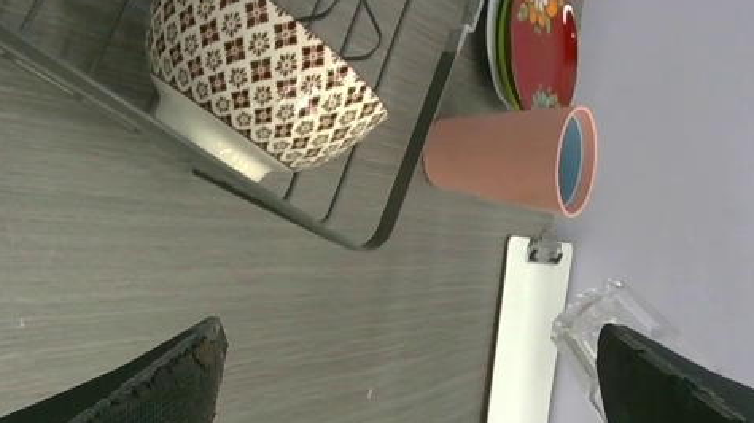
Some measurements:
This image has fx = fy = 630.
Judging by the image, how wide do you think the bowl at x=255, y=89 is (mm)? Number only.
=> 94
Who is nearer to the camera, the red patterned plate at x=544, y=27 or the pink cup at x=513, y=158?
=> pink cup
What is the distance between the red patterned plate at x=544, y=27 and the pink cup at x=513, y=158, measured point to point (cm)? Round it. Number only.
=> 23
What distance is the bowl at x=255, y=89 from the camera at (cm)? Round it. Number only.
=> 24
